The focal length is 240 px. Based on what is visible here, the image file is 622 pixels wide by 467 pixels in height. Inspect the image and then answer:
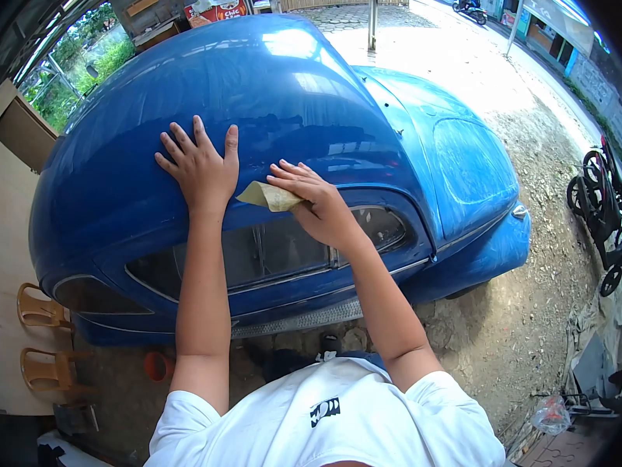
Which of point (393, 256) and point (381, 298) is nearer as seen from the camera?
point (381, 298)

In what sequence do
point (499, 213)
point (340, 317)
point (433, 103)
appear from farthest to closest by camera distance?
point (340, 317)
point (433, 103)
point (499, 213)

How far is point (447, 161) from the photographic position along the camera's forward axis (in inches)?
31.51

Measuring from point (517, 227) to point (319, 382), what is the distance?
4.094 feet

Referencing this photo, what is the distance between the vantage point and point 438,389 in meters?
0.236

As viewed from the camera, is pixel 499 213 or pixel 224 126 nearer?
pixel 224 126

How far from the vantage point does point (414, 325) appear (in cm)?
36.1

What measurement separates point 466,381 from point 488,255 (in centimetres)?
96.3

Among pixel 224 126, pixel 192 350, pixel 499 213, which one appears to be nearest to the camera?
pixel 192 350

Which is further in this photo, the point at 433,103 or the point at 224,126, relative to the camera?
the point at 433,103

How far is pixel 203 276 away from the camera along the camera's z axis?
1.043 ft

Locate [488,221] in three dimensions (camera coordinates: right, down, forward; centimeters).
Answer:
(77.7, -5.9, 82.7)

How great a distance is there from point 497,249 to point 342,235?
1016mm

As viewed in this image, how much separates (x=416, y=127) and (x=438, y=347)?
4.336 ft

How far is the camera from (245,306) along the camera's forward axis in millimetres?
708

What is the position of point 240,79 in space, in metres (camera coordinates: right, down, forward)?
(-0.131, -0.301, 0.379)

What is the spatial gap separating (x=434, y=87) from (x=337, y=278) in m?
1.198

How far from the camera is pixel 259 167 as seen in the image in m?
0.374

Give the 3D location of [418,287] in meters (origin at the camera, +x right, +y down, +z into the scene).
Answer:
(0.613, 0.298, 1.232)

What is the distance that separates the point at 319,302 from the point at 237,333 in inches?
29.69

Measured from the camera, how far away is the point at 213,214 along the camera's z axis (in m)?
0.325

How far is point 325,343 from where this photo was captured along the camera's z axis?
1375mm

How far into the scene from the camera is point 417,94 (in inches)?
36.84
